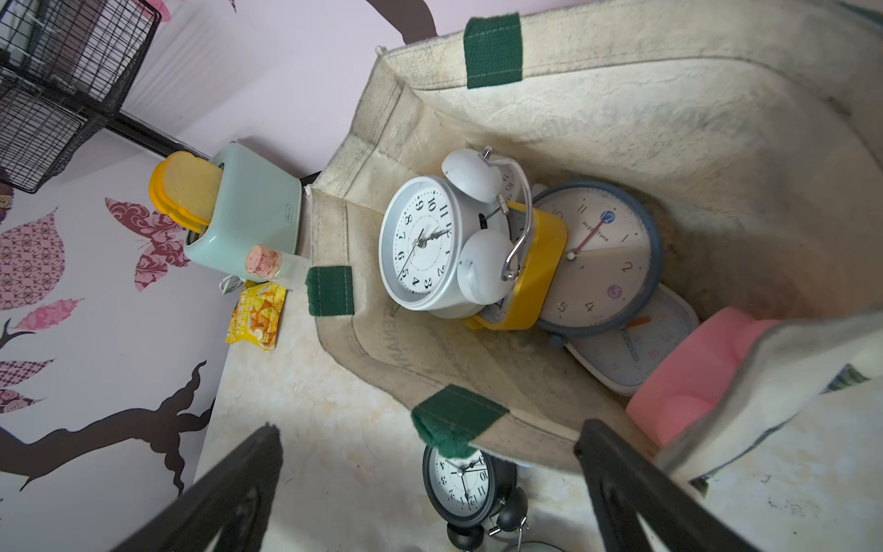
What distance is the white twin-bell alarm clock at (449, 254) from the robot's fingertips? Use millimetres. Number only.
138
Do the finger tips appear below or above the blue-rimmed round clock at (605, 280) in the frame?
below
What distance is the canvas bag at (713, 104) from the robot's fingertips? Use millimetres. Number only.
210
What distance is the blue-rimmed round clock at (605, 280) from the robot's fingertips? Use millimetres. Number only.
215
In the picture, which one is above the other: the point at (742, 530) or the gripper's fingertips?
the gripper's fingertips
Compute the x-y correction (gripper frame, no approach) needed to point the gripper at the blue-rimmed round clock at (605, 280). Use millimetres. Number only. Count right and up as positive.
141, -35
